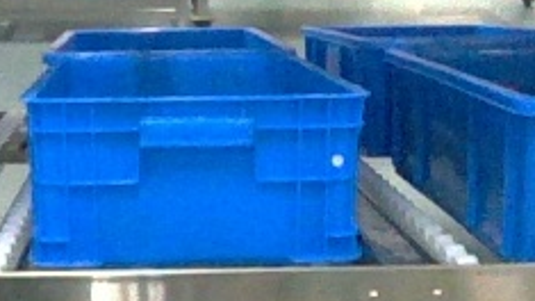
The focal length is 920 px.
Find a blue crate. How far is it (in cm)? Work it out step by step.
Position in the image: (180, 156)
Edges: (32, 161), (355, 154)
Apparent size = √((355 - 32)² + (161 - 154)²) = 323 px
True size ≈ 29.6 cm
Distance = focal length × true size / apparent size = 920 × 29.6 / 323 = 84.3 cm
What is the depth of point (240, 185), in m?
0.845
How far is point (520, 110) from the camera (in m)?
0.828
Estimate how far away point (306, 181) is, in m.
0.845
